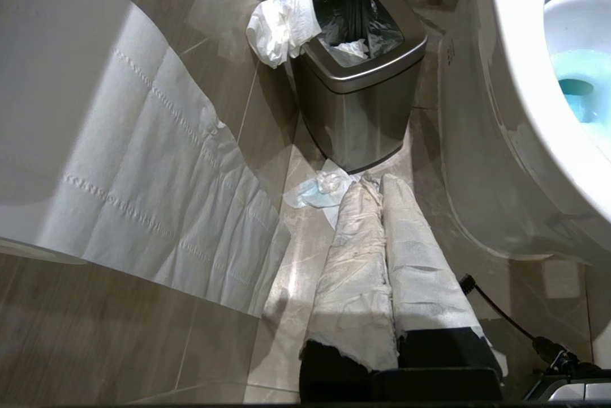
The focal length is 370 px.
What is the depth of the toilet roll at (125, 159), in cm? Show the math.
Physical size ~ 10.4 cm
Opposite edges: (98, 263), (159, 32)
Apparent size = sqrt((159 - 98)**2 + (263 - 32)**2) = 239 px
Distance from the camera = focal length * physical size / apparent size = 370 * 10.4 / 239 = 16.1 cm
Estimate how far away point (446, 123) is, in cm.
79.8
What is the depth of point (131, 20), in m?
0.15
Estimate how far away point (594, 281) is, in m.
0.70
